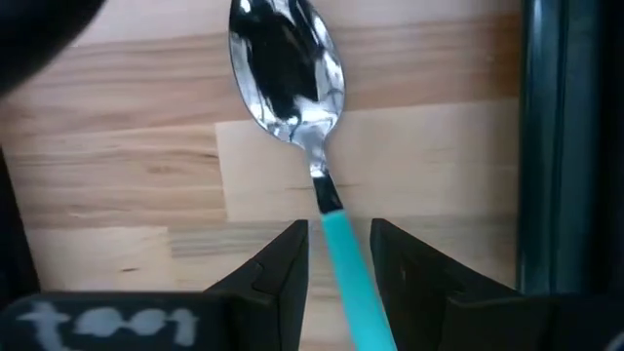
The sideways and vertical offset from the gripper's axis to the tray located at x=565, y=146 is 8 cm right and 3 cm up.
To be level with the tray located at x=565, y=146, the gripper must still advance 1 cm.
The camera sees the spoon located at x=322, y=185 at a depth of 13 cm.
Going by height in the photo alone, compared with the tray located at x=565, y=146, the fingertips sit lower.
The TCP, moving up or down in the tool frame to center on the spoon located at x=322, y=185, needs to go 1 cm up.
